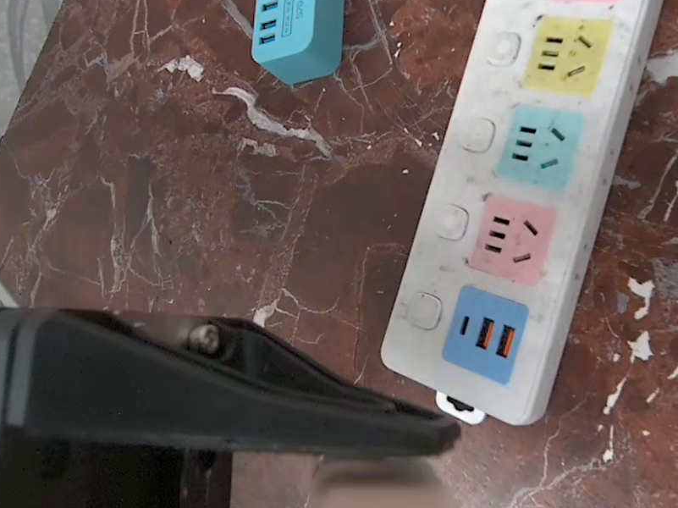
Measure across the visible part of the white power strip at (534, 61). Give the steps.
Physical span ≈ 8.1 cm
Opposite edges: (473, 43), (635, 91)
Span in pixels = √((635 - 473)² + (91 - 43)²) = 169 px
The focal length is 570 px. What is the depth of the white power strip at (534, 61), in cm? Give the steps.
Depth = focal length × physical span / span in pixels = 570 × 8.1 / 169 = 27.3 cm
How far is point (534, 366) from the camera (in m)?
0.248
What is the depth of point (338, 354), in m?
0.334
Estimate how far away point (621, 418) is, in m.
0.255
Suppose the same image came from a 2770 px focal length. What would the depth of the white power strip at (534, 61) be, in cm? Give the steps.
Depth = focal length × physical span / span in pixels = 2770 × 8.1 / 169 = 132.8 cm
